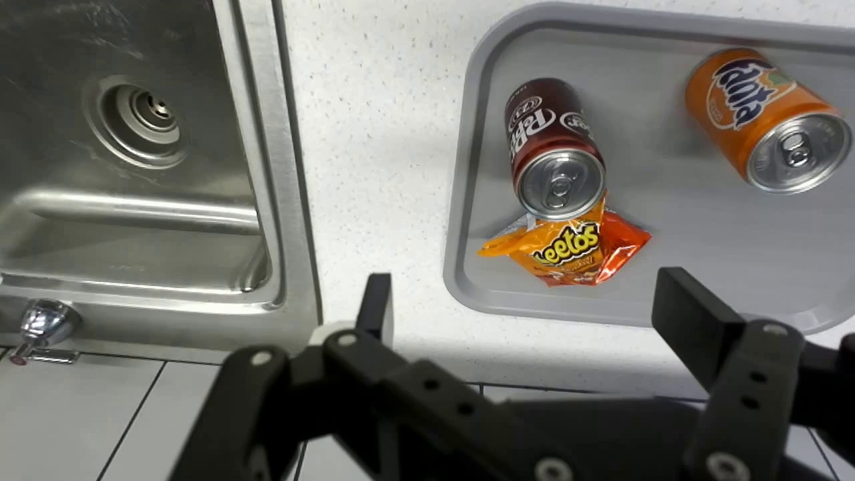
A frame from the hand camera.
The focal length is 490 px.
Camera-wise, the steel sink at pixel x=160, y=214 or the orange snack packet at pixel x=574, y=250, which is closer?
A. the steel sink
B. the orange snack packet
B. the orange snack packet

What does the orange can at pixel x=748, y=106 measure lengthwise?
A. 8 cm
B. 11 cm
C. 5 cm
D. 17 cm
B. 11 cm

